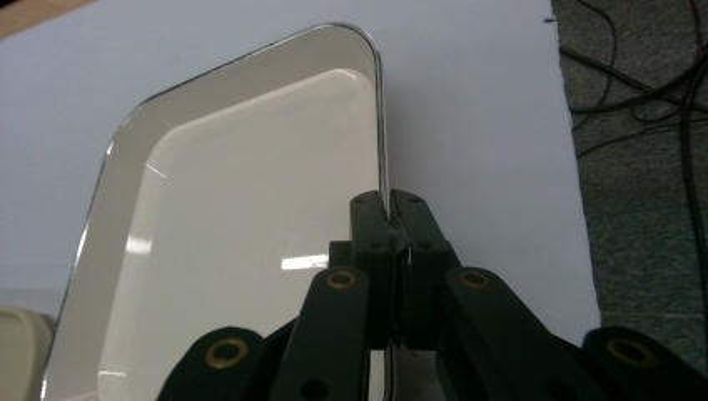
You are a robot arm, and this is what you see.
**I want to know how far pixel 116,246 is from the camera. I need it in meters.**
0.178 meters

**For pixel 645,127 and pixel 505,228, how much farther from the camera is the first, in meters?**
0.553 meters

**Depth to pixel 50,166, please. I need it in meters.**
0.235 meters

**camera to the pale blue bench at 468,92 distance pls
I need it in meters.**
0.147 meters

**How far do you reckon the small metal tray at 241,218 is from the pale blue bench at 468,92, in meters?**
0.111 meters

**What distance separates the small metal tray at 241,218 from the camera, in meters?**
0.162 meters

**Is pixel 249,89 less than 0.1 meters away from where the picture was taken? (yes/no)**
no

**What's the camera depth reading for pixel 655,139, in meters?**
0.665 meters

